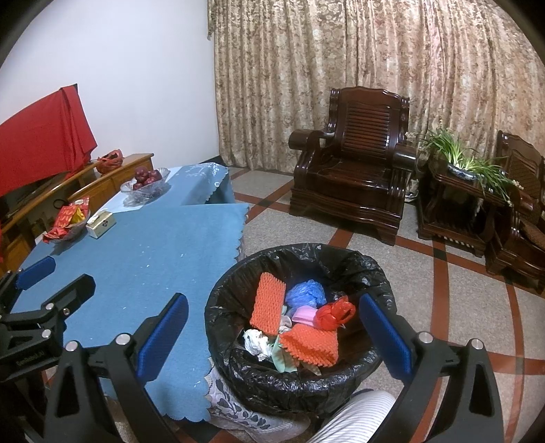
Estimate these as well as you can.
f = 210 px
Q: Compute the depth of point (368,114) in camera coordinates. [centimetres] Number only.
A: 149.8
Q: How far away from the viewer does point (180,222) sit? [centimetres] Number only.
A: 66.0
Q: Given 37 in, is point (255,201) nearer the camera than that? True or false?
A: false
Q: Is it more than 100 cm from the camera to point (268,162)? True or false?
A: true
